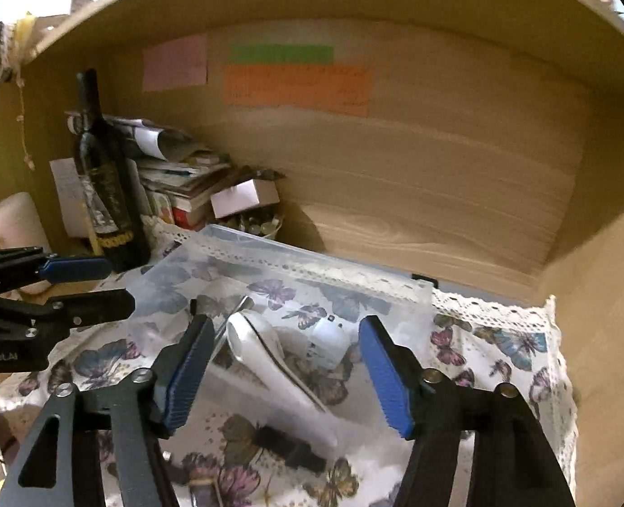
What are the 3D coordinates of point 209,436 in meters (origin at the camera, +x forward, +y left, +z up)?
(0.182, 0.080, -0.151)

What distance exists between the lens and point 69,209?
0.333 meters

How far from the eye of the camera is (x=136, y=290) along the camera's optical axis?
298 mm

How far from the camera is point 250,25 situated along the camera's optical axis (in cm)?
27.5

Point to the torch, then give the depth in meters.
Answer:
(274,369), 0.211 meters

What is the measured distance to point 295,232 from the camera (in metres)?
0.434

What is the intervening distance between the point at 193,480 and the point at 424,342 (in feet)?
0.858

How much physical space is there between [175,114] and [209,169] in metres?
0.157

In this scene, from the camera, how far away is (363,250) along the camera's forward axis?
0.415 meters

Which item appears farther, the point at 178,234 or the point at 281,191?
the point at 281,191

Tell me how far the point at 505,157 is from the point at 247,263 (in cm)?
36.6

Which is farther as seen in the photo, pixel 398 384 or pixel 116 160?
pixel 116 160

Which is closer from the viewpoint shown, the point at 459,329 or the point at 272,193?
the point at 459,329

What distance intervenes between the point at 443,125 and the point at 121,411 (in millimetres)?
371

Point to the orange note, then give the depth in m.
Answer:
[297,89], 0.317 m

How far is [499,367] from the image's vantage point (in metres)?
0.246

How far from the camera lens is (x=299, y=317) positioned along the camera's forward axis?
0.994 feet

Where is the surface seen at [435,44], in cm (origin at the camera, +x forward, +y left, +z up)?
(23.3, -15.0, 23.9)

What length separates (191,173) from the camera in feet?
1.042
